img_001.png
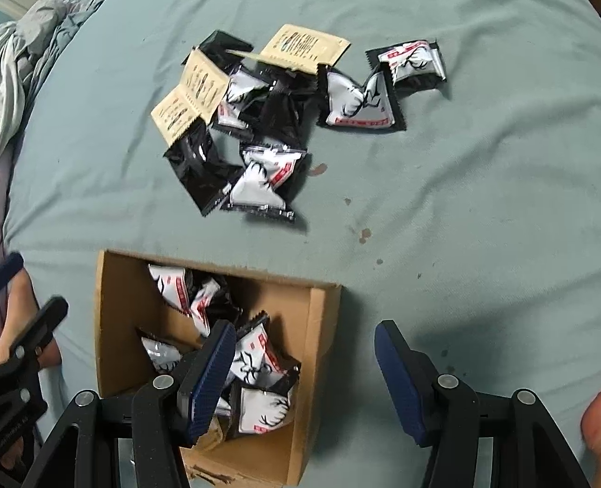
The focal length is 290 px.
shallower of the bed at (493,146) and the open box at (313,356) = the open box
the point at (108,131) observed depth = 29 cm
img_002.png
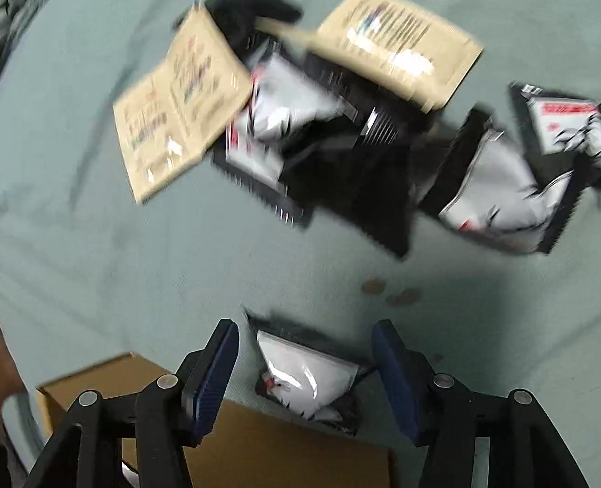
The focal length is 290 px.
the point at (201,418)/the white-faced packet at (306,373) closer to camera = the point at (201,418)
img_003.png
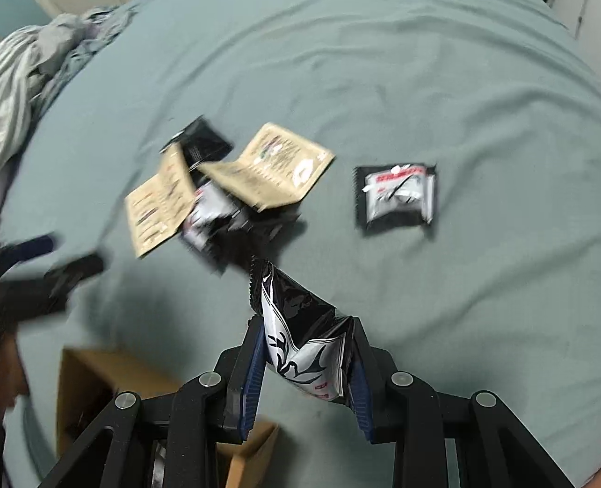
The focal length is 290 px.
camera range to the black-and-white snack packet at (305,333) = 10 cm
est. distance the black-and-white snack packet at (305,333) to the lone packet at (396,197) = 14 cm
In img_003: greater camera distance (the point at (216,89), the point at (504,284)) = the point at (216,89)
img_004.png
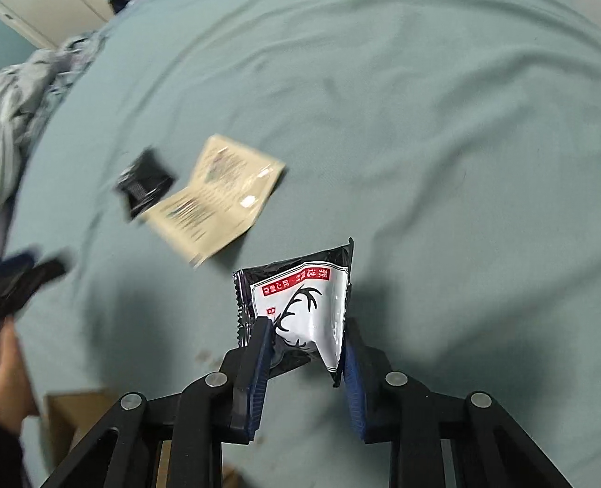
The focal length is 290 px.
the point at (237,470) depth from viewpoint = 17 cm
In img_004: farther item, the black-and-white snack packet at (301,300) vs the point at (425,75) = the point at (425,75)
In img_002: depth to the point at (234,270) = 12 cm
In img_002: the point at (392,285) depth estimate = 10 cm
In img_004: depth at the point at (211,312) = 21 cm
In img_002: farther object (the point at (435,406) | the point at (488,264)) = the point at (488,264)
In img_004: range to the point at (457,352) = 15 cm
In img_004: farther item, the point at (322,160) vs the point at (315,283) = the point at (322,160)
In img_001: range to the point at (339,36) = 22 cm
